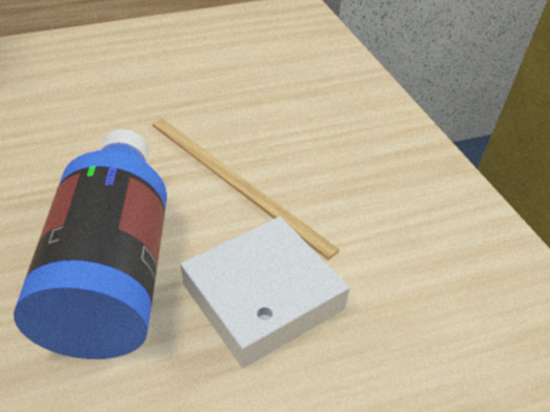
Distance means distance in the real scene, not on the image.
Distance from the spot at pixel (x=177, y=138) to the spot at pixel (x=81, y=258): 179 millimeters
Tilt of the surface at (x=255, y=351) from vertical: 0°
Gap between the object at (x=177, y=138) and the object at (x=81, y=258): 44 millimeters
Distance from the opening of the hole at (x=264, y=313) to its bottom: 7 millimeters
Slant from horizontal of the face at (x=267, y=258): 0°
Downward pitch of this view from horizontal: 44°
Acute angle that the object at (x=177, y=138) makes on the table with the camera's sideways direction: 46°
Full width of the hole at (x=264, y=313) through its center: 8 millimeters
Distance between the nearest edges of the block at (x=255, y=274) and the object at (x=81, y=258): 12 millimeters
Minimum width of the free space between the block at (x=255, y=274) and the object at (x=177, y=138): 9 millimeters
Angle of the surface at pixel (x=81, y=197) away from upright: 81°
